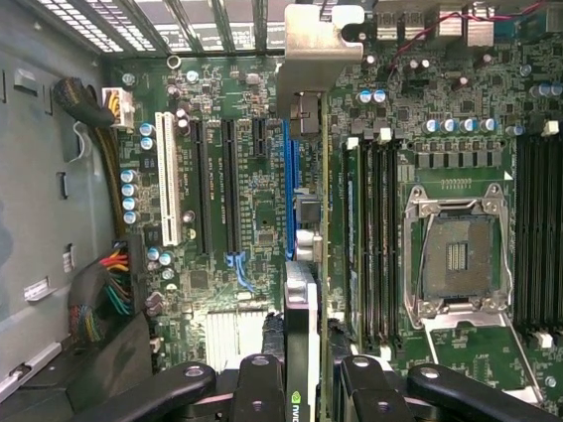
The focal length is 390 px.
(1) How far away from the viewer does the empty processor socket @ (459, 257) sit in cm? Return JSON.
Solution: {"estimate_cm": 27.5}
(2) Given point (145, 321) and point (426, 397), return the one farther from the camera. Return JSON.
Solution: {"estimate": "point (145, 321)"}
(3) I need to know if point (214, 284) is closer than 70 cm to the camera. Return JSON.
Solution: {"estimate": true}
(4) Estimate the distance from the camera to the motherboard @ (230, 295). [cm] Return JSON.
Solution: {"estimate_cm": 27.1}
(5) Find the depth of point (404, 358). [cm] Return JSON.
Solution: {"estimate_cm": 27.9}
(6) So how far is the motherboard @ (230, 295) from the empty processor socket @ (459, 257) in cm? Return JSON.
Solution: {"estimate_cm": 16.3}
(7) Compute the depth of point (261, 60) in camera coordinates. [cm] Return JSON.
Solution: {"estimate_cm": 26.0}
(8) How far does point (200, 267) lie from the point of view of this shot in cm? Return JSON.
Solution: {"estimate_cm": 26.9}
